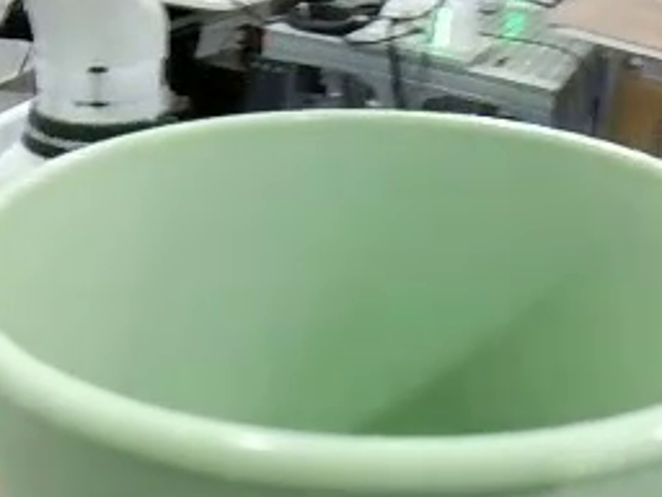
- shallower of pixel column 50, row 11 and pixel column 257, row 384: pixel column 257, row 384
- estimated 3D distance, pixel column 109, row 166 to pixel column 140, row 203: 0.7 cm
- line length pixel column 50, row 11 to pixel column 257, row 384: 63.7 cm
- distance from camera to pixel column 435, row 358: 13.0 cm
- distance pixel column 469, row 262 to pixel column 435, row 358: 1.5 cm
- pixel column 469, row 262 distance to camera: 12.5 cm
